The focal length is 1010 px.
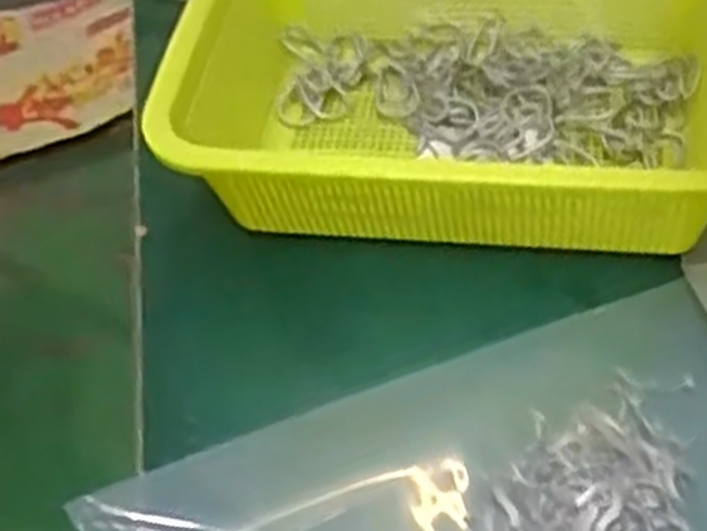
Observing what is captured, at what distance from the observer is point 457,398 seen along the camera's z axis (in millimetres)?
407

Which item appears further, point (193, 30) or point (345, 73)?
point (345, 73)

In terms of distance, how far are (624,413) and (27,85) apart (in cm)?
145.0

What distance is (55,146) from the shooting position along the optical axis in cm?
160.2

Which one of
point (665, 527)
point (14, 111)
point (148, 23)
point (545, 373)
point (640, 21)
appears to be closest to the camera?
point (665, 527)

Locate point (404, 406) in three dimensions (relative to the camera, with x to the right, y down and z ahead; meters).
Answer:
(0.021, 0.057, 0.408)

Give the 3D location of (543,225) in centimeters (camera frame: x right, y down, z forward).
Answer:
(8.2, -1.7, 43.4)

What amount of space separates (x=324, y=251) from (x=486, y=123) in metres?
0.105

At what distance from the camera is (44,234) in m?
1.542

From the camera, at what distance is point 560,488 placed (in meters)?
0.370

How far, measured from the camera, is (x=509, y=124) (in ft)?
1.662

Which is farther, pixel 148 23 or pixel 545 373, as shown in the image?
pixel 148 23

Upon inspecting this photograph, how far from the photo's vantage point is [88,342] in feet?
4.753

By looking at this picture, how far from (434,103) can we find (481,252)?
0.093 metres

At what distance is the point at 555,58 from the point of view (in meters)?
0.526

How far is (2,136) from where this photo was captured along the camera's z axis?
5.429 feet

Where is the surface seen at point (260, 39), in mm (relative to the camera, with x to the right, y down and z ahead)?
(-46, -113, 531)

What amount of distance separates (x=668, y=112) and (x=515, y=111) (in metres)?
0.076

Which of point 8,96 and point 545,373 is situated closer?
point 545,373

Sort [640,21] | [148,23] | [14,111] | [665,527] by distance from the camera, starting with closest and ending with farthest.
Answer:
1. [665,527]
2. [640,21]
3. [148,23]
4. [14,111]

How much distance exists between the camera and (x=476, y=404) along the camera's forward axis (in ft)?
1.326

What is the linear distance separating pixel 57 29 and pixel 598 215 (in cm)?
153.2

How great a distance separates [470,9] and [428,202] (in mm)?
158
